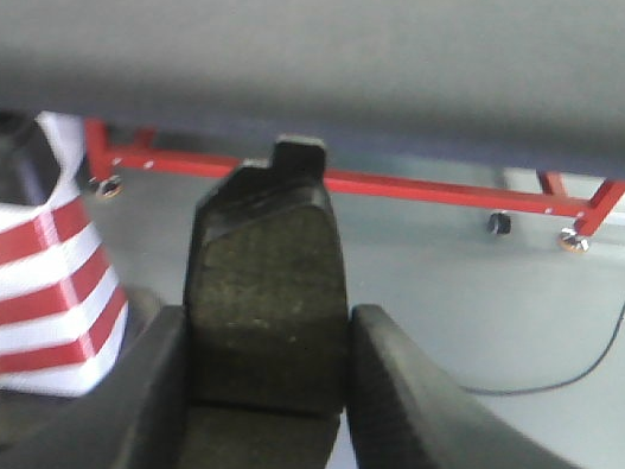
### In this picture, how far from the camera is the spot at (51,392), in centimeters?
Approx. 106.9 centimeters.

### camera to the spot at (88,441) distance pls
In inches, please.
Approx. 2.8 inches.

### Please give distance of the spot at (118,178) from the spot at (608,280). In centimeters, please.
Approx. 132.6 centimeters.

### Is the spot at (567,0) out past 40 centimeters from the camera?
Yes.

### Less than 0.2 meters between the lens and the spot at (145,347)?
Yes.

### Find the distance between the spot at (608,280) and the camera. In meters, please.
Approx. 1.590 meters.

